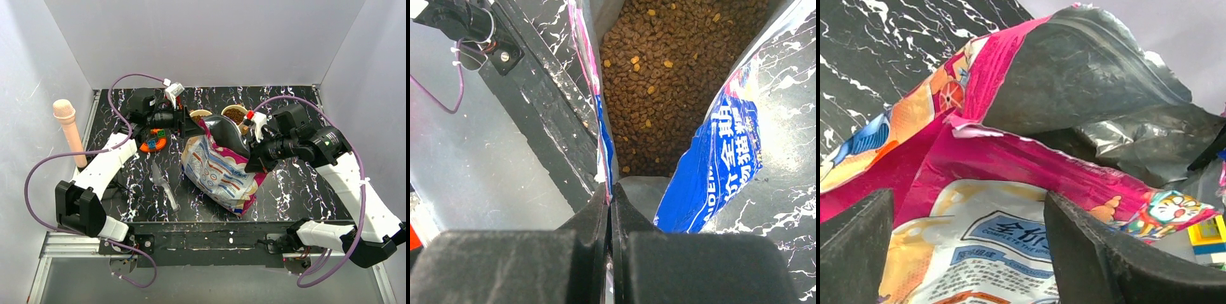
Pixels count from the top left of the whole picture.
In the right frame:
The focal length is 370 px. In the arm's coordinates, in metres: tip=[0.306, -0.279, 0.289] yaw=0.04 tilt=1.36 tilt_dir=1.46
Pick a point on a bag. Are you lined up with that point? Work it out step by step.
Bag: at (1054, 159)
Going straight down, the gripper lands at: (968, 198)
Gap right in the image: about 0.010 m
Gap up in the image: about 0.007 m
Image right, in the arm's axes = (cos(yaw), sin(yaw)) = (cos(0.04), sin(0.04)) = (0.999, 0.040)
Image up, in the arm's axes = (-sin(yaw), cos(yaw)) = (-0.040, 0.999)
Move = gap right * image right + gap up * image up = 0.010 * (0.999, 0.040) + 0.007 * (-0.040, 0.999) = (0.010, 0.007) m
Target = tip + move = (0.306, -0.279) + (0.010, 0.007) = (0.316, -0.272) m
Distance to move = sqrt(0.010^2 + 0.007^2) = 0.012 m
Lined up (within 0.02 m)? 0.012 < 0.02, so yes
